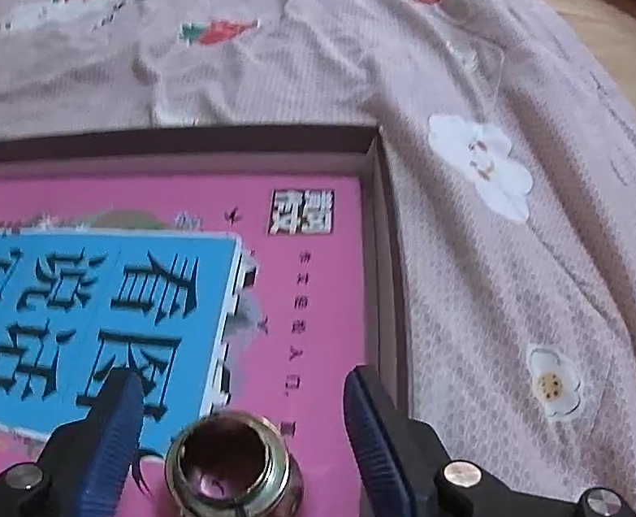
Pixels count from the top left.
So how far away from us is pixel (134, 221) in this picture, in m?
0.24 m
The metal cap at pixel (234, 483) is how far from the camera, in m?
0.14 m
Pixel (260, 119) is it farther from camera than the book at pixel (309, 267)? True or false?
true
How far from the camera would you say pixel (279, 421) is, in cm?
17 cm
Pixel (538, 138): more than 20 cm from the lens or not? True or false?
true
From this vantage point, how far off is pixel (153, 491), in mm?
152 mm
